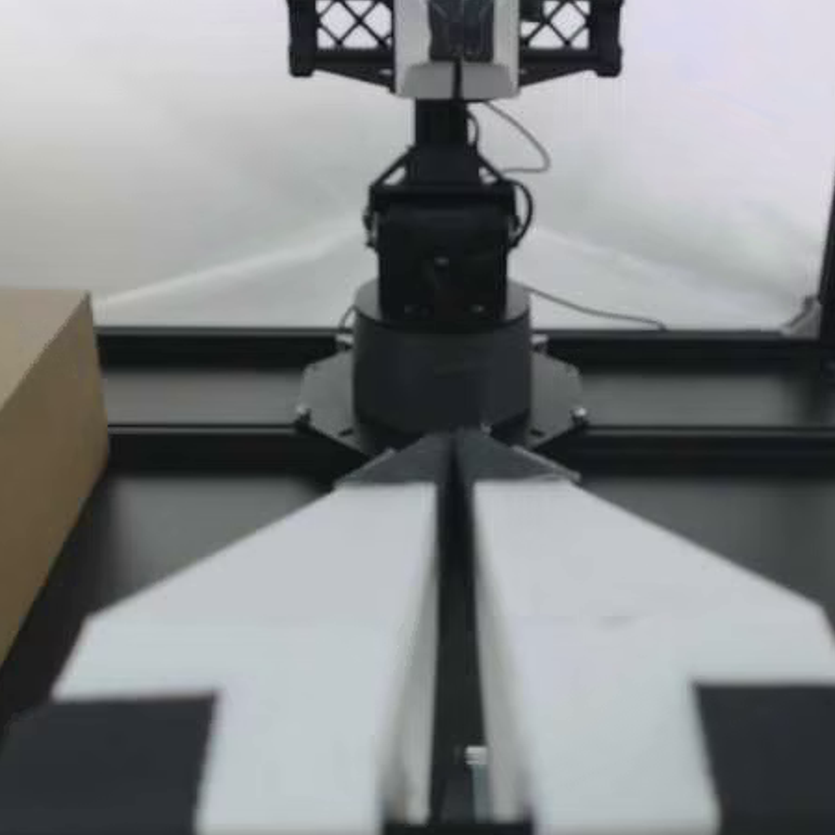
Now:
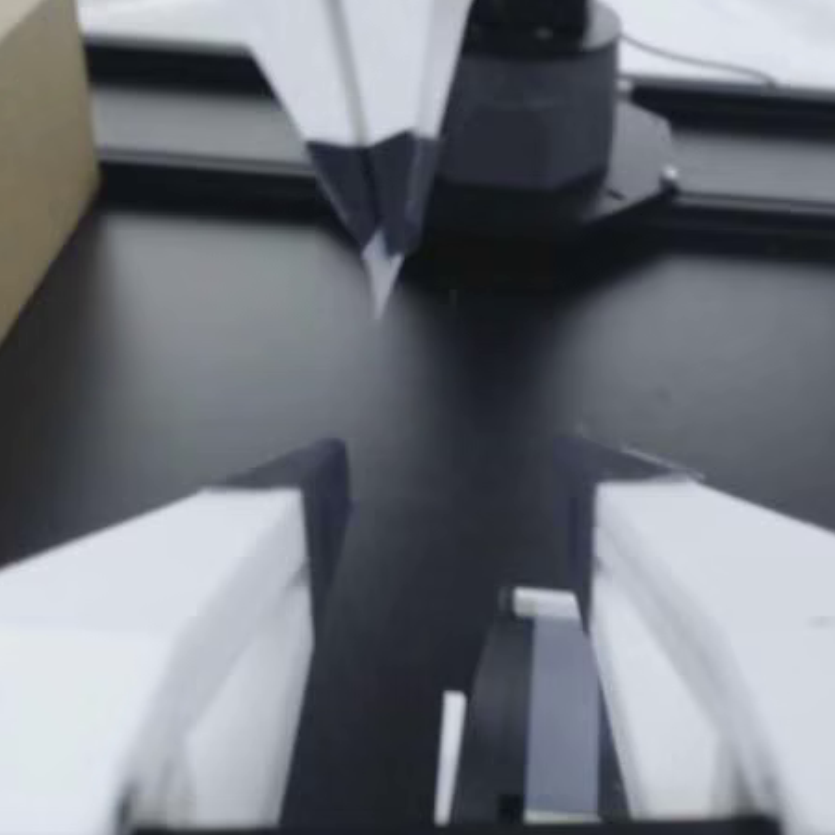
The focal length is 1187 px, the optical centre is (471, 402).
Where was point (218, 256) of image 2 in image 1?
[213, 508]
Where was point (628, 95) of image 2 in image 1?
[542, 348]
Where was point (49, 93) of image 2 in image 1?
[73, 386]
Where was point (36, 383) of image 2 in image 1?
[72, 623]
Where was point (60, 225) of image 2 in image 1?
[80, 491]
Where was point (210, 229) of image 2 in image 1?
[204, 485]
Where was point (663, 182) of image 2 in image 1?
[575, 420]
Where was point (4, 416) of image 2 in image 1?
[49, 653]
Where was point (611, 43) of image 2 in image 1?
[525, 311]
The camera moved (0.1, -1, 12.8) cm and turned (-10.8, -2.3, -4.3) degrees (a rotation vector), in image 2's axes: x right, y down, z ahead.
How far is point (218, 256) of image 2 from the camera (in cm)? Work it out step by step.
Match in image 1: (213, 508)
Lens distortion: small
Corrected for the turn = (213, 508) rotated by (10.8, 2.3, 4.3) degrees = (263, 266)
Disparity in x = 263 − 218 = 45 px
Pixels from centre = 263 − 471 = -208 px
Depth = (focal length × move right − pixels from centre × move ahead) ÷ disparity = (1187 × 0.1 − (-208) × 12.8) ÷ 45 = (118.7 − (-2662.4)) ÷ 45 = 2781.1 ÷ 45 = 61.8 cm
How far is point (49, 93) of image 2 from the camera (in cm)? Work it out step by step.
Match in image 1: (73, 386)
Lens distortion: small
Corrected for the turn = (73, 386) rotated by (10.8, 2.3, 4.3) degrees = (128, 132)
Disparity in x = 128 − 49 = 79 px
Pixels from centre = 128 − 471 = -343 px
Depth = (focal length × move right − pixels from centre × move ahead) ÷ disparity = (1187 × 0.1 − (-343) × 12.8) ÷ 79 = (118.7 − (-4390.4)) ÷ 79 = 4509.1 ÷ 79 = 57.1 cm
